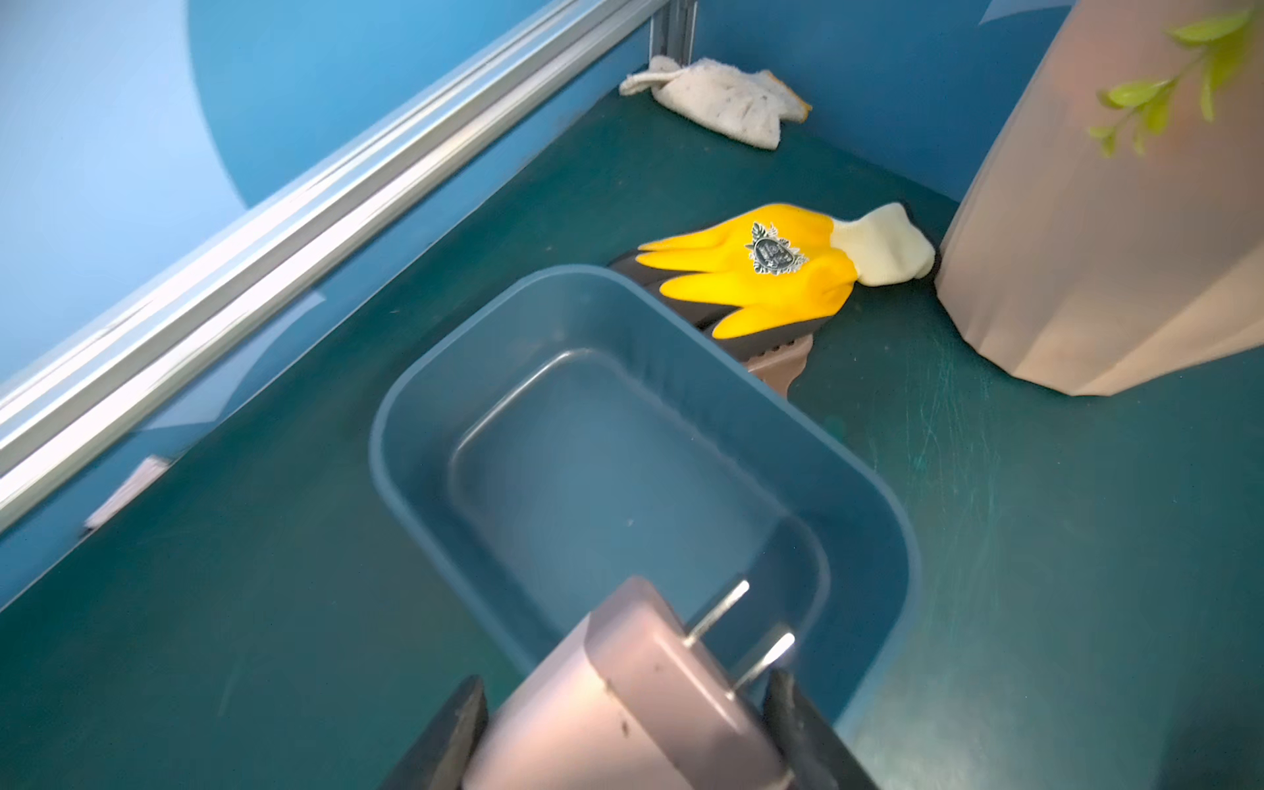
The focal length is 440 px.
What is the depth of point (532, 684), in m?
0.073
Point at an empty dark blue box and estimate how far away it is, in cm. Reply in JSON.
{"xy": [410, 409], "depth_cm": 22.8}
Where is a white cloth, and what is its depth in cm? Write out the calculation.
Pixel: (717, 103)
Edge pixels: (649, 64), (793, 122)
Span in pixels = sqrt((793 - 649)**2 + (122 - 64)**2) = 155 px
Real span ~ 14.2 cm
Depth = focal length * real span / span in pixels = 440 * 14.2 / 155 = 40.3 cm
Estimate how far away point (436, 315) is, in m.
0.311
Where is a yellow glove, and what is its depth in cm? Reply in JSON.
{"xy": [752, 266], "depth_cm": 28.7}
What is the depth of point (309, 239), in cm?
24.9
